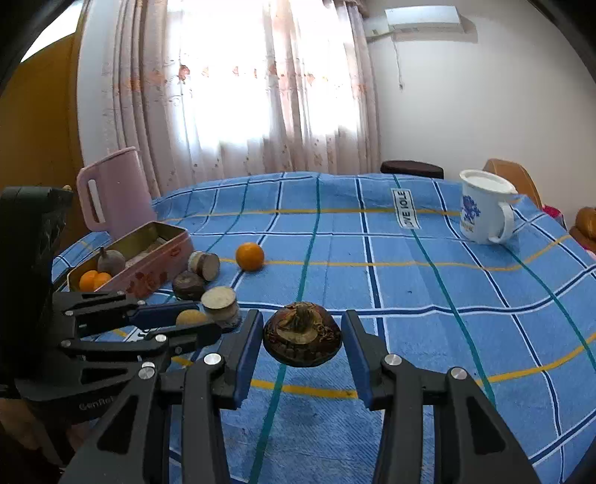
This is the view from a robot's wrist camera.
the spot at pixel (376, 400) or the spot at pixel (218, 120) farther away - the spot at pixel (218, 120)
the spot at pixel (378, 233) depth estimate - 32 centimetres
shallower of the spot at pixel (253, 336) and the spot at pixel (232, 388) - the spot at pixel (232, 388)
